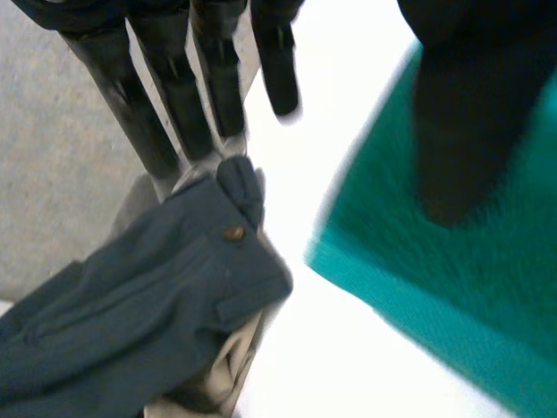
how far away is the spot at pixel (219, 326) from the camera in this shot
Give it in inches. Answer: 10 in
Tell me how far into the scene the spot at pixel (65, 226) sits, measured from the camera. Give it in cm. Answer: 55 cm
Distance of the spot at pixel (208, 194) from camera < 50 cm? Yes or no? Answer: yes
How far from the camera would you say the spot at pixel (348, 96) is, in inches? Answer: 12 in
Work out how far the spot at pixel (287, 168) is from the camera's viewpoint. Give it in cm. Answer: 34 cm
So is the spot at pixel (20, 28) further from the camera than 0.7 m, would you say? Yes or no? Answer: no
